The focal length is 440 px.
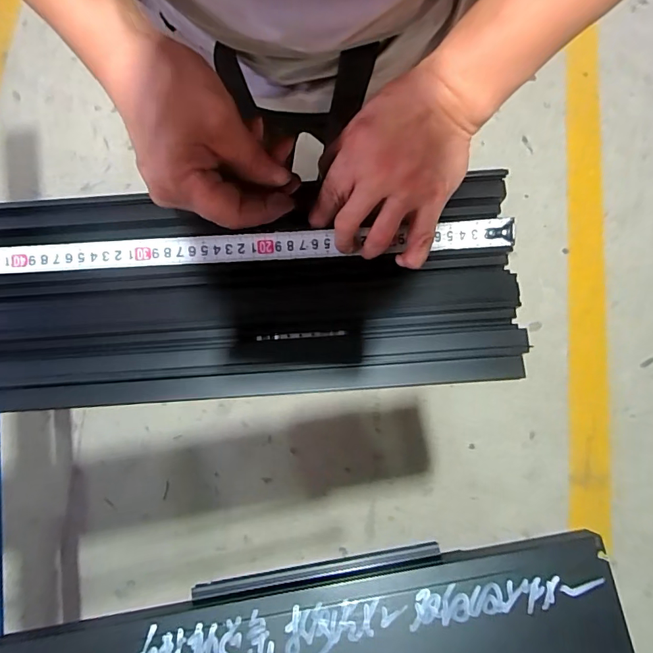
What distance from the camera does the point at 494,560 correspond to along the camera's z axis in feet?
0.98

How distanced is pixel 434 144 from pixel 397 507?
3.359ft

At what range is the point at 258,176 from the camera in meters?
0.31

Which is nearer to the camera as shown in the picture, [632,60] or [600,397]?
[600,397]

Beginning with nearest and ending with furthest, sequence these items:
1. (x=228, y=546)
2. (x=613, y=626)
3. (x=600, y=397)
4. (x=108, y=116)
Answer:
(x=613, y=626)
(x=228, y=546)
(x=600, y=397)
(x=108, y=116)

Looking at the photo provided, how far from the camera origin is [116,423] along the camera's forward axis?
1.20 m

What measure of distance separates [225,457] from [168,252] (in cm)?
93.4

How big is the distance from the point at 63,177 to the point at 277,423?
1004 millimetres

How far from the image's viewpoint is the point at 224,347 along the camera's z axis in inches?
13.43

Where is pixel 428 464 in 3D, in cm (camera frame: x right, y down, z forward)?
(27.1, 36.6, 116.4)

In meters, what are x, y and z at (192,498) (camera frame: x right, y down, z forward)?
(-0.351, 0.452, 1.152)

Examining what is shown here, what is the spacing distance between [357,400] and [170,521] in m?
0.58

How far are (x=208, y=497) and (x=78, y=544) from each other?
0.37m

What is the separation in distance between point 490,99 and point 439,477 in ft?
3.37

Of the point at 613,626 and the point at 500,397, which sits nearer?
the point at 613,626

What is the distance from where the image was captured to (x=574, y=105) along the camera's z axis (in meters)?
1.29

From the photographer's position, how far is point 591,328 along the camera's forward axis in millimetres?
1284

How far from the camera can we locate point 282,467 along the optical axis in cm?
116.9

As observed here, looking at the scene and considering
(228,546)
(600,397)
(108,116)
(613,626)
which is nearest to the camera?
(613,626)

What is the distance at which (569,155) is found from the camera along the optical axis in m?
1.30

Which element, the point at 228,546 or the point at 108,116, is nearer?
the point at 228,546

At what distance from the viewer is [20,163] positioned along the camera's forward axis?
1365 mm

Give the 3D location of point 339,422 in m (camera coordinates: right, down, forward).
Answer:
(0.037, 0.261, 1.198)
